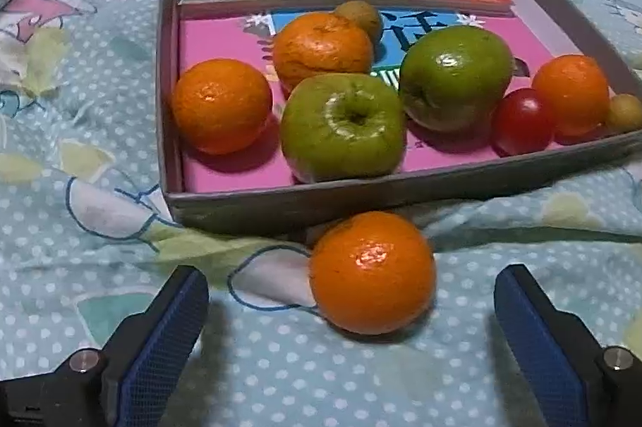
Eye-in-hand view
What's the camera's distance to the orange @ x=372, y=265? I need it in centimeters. Maybe 11.8 cm.
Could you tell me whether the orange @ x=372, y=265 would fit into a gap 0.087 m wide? Yes
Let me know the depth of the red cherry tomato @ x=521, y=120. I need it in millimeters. Roughly 168 mm from the viewpoint.
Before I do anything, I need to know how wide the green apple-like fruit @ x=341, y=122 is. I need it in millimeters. About 38 mm.
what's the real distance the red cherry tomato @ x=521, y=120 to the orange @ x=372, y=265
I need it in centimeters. About 9.2 cm apart.
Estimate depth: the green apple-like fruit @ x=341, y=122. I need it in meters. I'd say 0.124 m.
